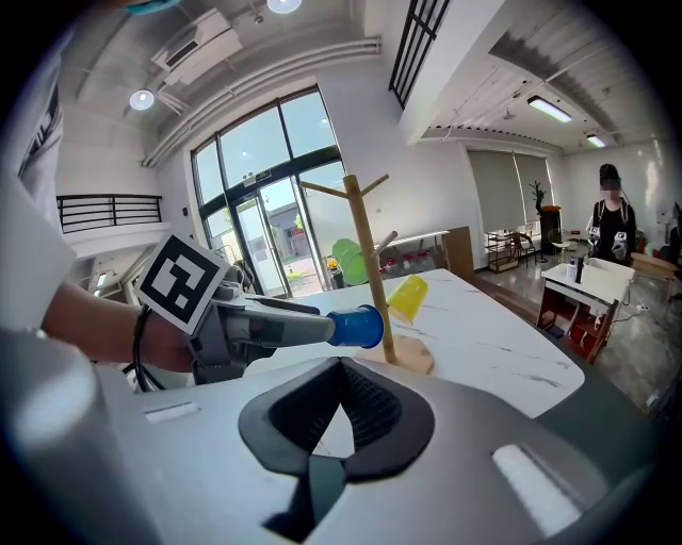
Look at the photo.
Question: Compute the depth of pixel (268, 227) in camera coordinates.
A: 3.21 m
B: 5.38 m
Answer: A: 3.21 m

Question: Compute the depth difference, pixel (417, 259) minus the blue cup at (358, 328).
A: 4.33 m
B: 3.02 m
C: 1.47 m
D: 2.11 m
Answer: D: 2.11 m

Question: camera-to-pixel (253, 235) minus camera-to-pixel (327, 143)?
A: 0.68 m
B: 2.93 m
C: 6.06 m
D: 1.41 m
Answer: A: 0.68 m

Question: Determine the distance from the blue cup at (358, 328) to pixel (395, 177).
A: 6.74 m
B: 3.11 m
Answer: B: 3.11 m

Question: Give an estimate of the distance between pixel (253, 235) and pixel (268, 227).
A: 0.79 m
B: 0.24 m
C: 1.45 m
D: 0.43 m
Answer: D: 0.43 m

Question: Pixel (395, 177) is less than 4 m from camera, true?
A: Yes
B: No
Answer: A: Yes

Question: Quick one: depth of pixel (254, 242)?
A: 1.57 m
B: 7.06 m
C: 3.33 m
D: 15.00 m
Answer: C: 3.33 m

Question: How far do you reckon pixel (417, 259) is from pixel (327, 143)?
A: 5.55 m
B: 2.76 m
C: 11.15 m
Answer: B: 2.76 m

